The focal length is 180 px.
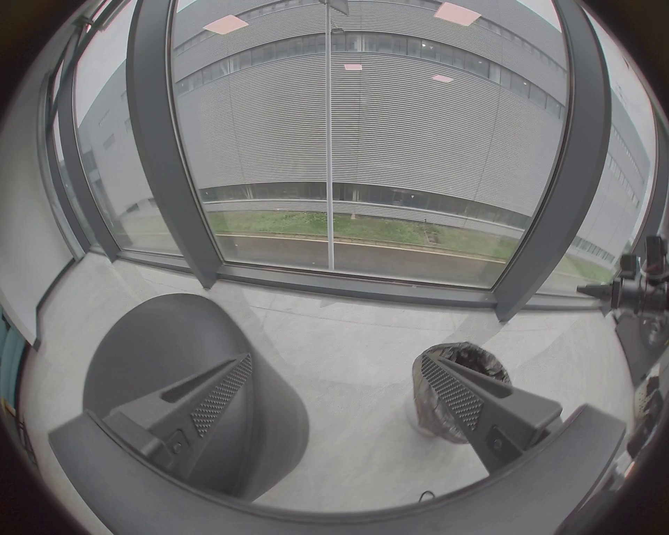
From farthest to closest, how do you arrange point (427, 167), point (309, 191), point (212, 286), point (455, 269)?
point (212, 286)
point (455, 269)
point (309, 191)
point (427, 167)

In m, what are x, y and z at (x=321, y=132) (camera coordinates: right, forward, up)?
(-0.038, 0.462, 0.407)

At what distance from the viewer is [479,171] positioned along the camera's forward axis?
1.438 feet

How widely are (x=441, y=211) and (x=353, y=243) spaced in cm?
35.2

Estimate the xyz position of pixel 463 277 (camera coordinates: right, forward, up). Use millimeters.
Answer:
(590, 723, -39)

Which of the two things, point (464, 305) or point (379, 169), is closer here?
point (379, 169)

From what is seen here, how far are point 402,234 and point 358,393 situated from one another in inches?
22.45

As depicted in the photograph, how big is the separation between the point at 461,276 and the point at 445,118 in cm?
63.9

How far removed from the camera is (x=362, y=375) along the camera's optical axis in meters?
0.542

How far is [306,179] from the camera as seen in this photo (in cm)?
56.8

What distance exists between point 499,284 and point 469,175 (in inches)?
22.24

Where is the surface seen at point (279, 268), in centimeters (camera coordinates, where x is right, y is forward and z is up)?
(-26.7, 85.2, 0.1)

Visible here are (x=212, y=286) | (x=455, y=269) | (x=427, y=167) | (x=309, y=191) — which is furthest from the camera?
(x=212, y=286)

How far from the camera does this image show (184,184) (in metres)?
0.565

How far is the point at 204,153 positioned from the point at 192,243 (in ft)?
1.262

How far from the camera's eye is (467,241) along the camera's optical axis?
1.998 feet

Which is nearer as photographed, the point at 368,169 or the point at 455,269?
the point at 368,169

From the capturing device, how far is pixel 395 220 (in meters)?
0.616

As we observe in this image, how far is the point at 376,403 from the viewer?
0.472m

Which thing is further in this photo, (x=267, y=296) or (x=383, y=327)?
(x=267, y=296)

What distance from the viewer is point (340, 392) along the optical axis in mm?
501

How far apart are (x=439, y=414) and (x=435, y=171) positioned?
634 millimetres

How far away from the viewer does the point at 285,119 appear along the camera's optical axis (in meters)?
0.442
